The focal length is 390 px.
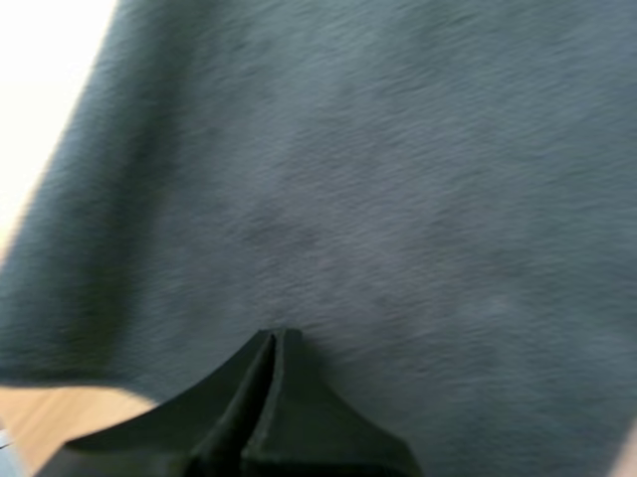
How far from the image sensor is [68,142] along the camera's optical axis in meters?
0.138

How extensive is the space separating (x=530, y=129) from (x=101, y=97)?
0.483ft

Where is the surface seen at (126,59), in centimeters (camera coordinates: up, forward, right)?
(6.7, 14.0, -7.2)

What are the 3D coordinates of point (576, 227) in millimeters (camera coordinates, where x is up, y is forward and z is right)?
(4, 111, 74)

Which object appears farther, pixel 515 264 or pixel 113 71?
pixel 113 71

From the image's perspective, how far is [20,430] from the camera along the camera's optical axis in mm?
163

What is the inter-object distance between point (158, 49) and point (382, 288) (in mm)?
119

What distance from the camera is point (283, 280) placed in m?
0.130

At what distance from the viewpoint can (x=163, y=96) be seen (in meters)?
0.144

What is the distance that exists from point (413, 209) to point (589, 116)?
58mm

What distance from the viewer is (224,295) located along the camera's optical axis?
135 mm

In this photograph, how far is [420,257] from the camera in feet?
0.395

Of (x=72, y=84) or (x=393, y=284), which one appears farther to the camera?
(x=72, y=84)

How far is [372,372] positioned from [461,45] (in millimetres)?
111

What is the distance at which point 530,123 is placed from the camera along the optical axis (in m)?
0.118

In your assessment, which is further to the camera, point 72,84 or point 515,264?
point 72,84

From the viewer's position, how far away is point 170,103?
0.475 ft

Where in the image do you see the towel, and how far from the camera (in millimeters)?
(398, 199), 124 millimeters
